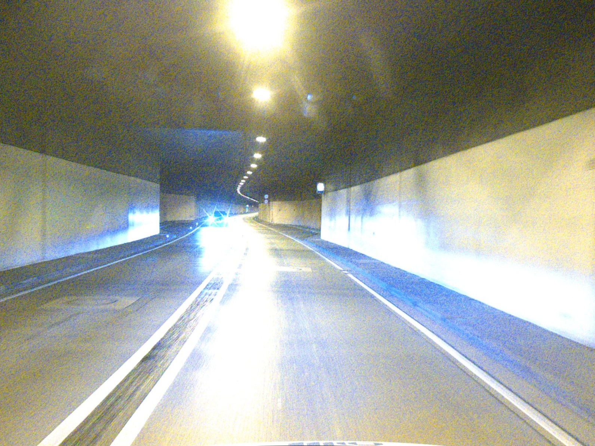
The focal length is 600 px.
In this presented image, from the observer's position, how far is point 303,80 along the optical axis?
15.9 metres

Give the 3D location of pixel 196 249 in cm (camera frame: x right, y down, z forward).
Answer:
(-405, 100, 2406)

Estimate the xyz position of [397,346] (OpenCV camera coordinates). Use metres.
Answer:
(1.18, 1.39, 7.07)

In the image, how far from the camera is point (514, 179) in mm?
9083

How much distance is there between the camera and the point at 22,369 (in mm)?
5842

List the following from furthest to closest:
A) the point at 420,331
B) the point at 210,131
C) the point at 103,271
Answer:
the point at 210,131 > the point at 103,271 > the point at 420,331

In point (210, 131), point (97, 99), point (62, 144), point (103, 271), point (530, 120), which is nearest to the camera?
point (530, 120)

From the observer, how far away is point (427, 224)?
14.1 m

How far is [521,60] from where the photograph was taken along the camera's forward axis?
29.4 ft

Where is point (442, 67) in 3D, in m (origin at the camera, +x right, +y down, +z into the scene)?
(3.17, -3.23, 13.05)

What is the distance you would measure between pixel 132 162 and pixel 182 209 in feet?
142

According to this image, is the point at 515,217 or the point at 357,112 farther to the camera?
the point at 357,112

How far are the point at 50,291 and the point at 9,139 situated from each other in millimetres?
4261

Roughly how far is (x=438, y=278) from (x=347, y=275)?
9.40 feet

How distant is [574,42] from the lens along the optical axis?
24.3 ft

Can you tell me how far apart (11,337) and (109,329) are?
45.7 inches

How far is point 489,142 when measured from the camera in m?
10.2

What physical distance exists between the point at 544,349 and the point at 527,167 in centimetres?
315

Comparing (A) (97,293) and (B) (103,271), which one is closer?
(A) (97,293)

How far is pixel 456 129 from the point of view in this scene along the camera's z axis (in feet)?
39.4

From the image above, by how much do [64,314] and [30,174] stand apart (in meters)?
7.28

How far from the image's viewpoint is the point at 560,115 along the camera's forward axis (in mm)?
7768

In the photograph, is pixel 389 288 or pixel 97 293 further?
pixel 389 288
